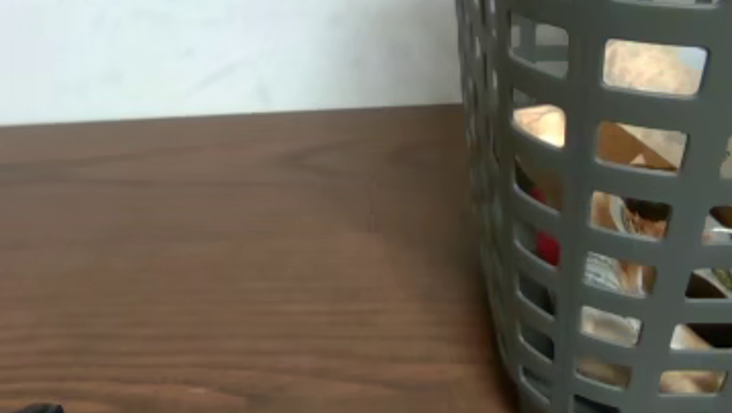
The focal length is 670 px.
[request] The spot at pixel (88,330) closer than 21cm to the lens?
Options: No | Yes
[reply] No
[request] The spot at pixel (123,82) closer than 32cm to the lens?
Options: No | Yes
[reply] No
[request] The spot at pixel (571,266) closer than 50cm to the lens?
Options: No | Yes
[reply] Yes
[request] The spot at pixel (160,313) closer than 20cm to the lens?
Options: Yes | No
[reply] No
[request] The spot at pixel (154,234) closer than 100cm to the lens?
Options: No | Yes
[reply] Yes
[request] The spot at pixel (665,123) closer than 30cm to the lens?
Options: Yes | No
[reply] Yes
